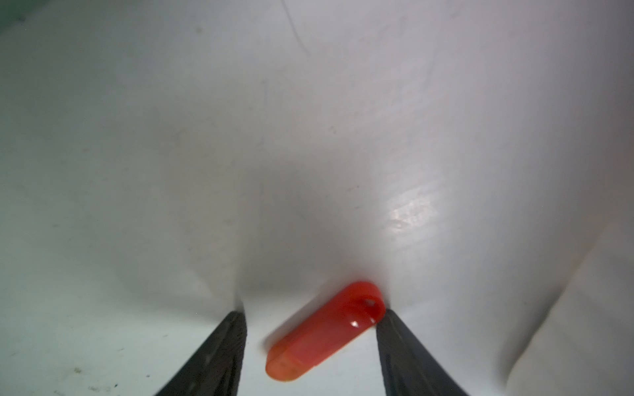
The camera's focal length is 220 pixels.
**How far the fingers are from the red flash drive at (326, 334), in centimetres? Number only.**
0.7

